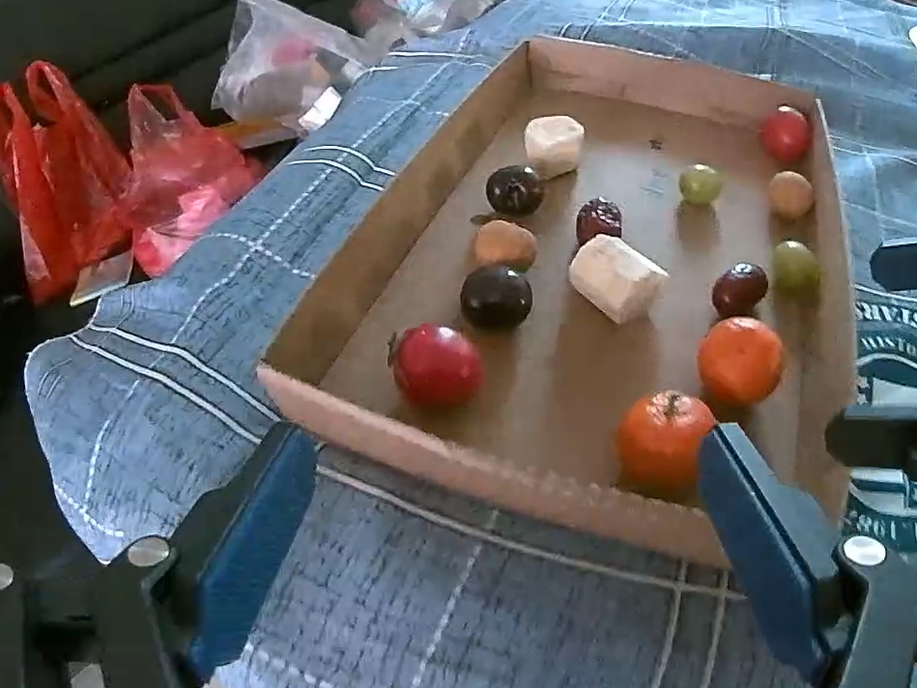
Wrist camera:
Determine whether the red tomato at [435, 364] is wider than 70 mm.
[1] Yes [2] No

2

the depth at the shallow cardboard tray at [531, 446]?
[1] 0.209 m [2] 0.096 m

1

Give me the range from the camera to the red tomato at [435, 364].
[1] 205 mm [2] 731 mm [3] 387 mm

1

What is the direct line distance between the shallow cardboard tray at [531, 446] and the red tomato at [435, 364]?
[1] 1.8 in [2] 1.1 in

1

